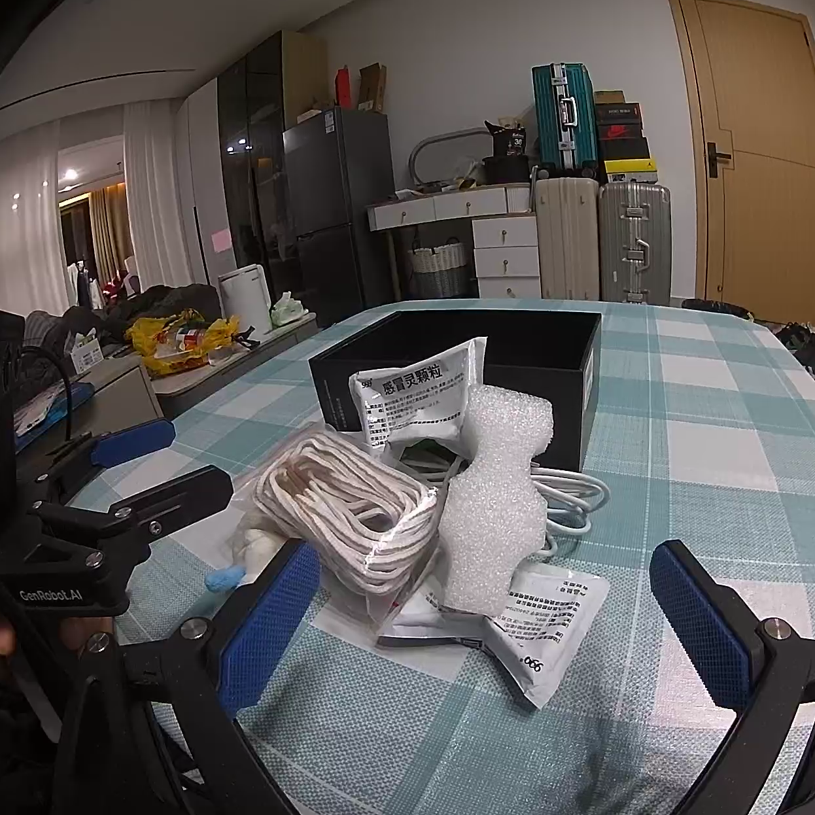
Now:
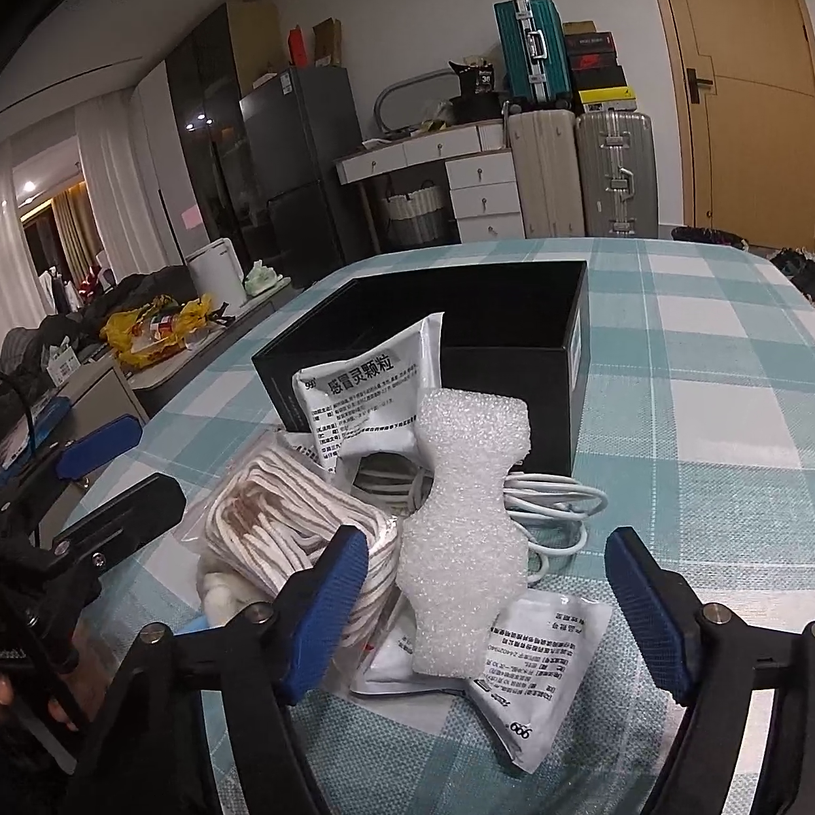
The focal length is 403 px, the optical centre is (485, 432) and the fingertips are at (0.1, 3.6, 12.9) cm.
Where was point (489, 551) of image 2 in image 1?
[517, 509]
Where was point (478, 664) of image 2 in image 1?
[499, 605]
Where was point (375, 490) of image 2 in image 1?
[416, 473]
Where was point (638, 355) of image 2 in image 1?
[639, 400]
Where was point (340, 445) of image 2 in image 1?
[388, 436]
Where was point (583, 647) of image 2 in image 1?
[587, 607]
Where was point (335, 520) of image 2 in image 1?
[383, 488]
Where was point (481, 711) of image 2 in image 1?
[496, 656]
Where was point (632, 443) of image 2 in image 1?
[630, 465]
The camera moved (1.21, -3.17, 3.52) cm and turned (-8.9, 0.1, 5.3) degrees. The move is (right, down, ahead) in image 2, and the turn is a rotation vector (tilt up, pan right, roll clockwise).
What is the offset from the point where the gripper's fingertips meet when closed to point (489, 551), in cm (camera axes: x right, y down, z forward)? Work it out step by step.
In image 1: (517, 509)
Lens distortion: small
With the camera's turn undone = (517, 509) rotated by (8.9, -0.1, -5.3) degrees = (520, 442)
Parallax in y = 442 - 551 = -109 px
Pixels from centre = 442 - 432 = 10 px
Depth = (focal length × move down - pixels from centre × move ahead) / parallax = (403 × (-3.17) - 10 × 3.52) / (-109) = (-1277.51 - 35.2) / (-109) = -1312.71 / (-109) = 12.0 cm
Right of the camera = (x - centre x) × depth / focal length = (489 - 485) × 12.0 / 403 = 0.1 cm
Down from the camera = (y - centre y) × depth / focal length = (551 - 432) × 12.0 / 403 = 3.5 cm
From the fingertips = (right, down, depth) - fingertips = (0.1, 3.5, 12.0) - (0.1, 3.6, 12.9) = (0.0, -0.1, -0.9) cm
Between the fingers? yes
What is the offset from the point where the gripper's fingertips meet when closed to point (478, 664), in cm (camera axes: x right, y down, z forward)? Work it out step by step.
In image 1: (499, 605)
Lens distortion: too large to triangulate
Depth by eye ≈ 10.9 cm
Right of the camera ≈ -0.2 cm
Down from the camera ≈ 7.1 cm
From the fingertips = (right, down, depth) - fingertips = (-0.2, 7.1, 10.9) - (0.1, 3.6, 12.9) = (-0.3, 3.5, -2.0) cm
Between the fingers? no
